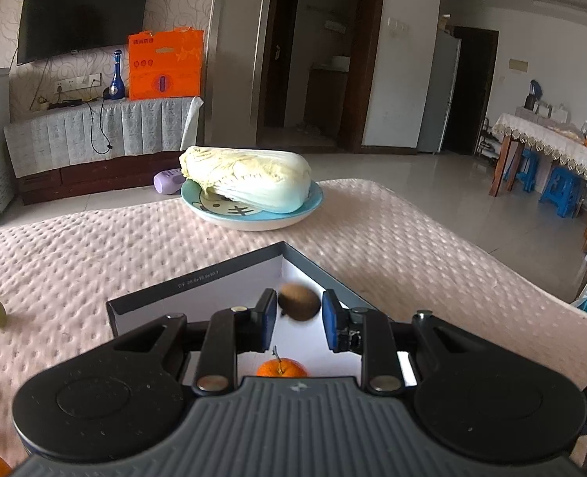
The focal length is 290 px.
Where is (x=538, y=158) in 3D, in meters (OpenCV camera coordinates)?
(2.923, -0.921, 2.481)

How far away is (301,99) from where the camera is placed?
327.3 centimetres

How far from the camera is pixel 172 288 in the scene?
219 millimetres

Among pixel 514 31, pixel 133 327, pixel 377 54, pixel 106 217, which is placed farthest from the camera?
pixel 514 31

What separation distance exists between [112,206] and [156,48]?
856 mm

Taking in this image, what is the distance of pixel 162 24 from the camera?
1.373 metres

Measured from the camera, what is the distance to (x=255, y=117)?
6.546 ft

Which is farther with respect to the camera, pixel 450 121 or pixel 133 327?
pixel 450 121

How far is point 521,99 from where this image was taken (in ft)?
8.726

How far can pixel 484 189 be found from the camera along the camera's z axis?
2325 millimetres

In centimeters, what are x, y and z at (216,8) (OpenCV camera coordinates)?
(-52.6, -151.2, 144.1)

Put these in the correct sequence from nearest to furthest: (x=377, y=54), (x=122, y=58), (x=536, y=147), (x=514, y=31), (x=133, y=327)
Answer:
(x=133, y=327) → (x=122, y=58) → (x=536, y=147) → (x=377, y=54) → (x=514, y=31)

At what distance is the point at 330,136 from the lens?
297.9 centimetres

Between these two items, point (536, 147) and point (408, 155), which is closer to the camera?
point (536, 147)

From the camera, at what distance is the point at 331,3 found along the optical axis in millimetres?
2670

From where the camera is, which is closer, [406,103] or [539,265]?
[539,265]

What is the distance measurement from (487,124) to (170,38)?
4.006 m

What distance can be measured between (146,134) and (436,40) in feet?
9.446

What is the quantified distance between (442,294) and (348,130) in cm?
258.8

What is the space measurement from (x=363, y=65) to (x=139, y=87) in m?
1.878

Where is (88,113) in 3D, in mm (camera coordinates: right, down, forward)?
(-1086, -643, 1153)

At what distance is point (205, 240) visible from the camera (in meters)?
0.343
